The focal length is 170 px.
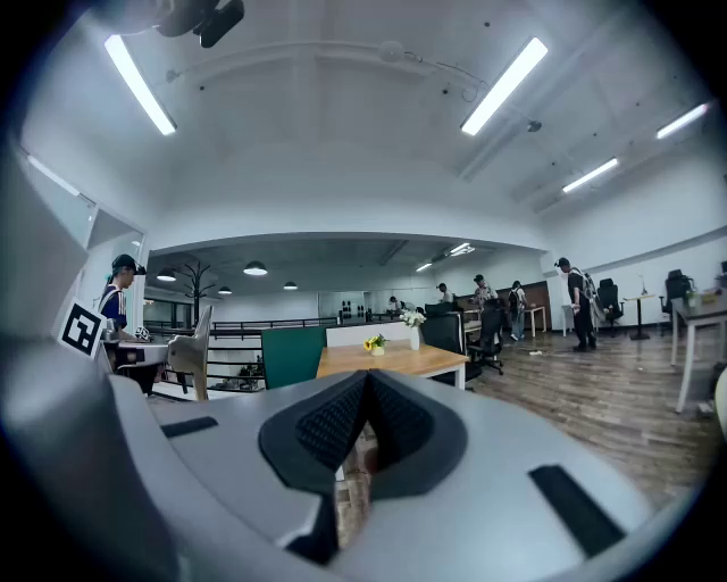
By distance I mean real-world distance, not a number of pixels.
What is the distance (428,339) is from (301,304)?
18.080 ft

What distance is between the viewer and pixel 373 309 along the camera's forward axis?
6579 millimetres

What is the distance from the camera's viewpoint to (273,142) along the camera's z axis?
2054mm

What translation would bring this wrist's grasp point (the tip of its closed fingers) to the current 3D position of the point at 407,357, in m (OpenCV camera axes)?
(0.301, 0.486, 1.129)

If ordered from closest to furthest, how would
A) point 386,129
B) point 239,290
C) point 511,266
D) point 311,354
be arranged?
point 311,354 < point 386,129 < point 511,266 < point 239,290

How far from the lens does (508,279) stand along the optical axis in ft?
14.462

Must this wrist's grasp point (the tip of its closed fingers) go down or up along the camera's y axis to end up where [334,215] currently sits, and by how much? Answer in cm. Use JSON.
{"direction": "up", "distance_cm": 98.4}

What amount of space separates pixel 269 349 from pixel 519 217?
5.132 m

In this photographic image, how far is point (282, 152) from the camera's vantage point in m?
2.109

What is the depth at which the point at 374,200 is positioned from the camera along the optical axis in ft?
7.431

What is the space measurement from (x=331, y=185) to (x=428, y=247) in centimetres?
476.6

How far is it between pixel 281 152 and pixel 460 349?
3.784m

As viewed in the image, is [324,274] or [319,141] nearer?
[319,141]

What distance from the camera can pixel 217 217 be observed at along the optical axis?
1.816 metres

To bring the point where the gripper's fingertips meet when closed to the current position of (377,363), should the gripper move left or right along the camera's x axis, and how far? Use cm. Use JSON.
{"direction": "right", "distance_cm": 7.1}

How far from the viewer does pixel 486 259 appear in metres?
5.167

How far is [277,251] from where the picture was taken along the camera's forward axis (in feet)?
18.128

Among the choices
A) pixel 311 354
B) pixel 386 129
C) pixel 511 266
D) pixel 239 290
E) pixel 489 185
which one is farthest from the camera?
pixel 239 290

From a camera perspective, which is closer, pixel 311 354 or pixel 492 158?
pixel 311 354

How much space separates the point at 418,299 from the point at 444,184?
4551 mm

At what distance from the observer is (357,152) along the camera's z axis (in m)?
2.330

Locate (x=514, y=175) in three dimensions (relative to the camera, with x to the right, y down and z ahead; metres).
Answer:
(2.912, -2.230, 2.450)

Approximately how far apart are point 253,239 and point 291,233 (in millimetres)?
545

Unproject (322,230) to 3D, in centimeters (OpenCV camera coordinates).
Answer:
(-58.6, -71.2, 205.7)

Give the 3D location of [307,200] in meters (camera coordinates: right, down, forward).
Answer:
(-0.821, -1.152, 2.082)

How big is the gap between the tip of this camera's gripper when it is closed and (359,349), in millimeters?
1594

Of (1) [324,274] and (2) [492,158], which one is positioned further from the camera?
(1) [324,274]
